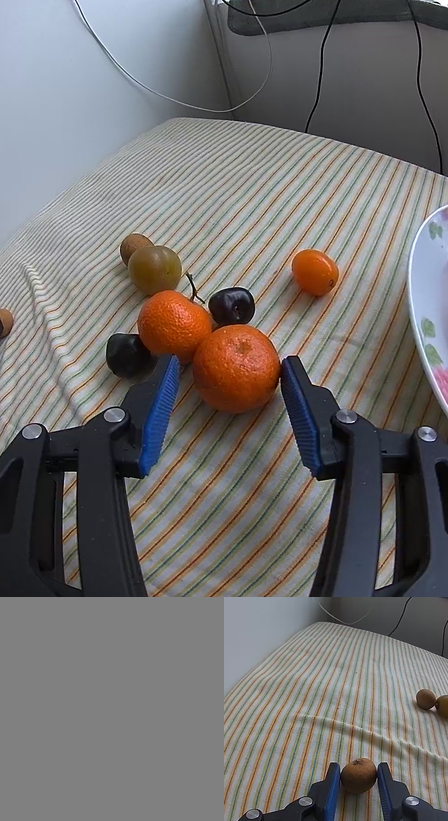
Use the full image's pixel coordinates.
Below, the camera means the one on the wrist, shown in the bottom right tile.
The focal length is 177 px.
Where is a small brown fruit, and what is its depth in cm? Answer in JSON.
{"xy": [358, 774], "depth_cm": 11.2}
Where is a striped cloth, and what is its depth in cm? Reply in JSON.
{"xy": [319, 692], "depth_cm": 19.6}
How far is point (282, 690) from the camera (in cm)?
18.6
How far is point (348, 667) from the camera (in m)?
0.251
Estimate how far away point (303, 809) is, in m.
0.072
